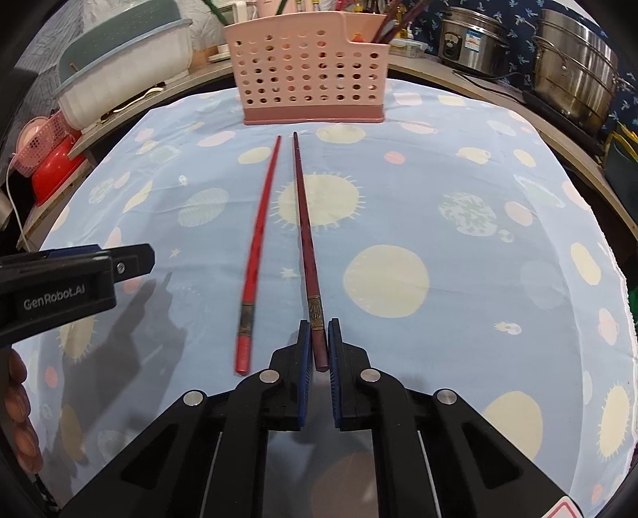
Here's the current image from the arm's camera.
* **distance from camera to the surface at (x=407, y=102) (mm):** 294
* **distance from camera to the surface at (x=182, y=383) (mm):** 112
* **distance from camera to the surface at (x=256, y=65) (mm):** 207
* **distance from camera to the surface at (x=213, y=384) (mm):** 112
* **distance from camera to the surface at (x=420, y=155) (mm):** 211
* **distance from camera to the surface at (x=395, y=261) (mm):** 149
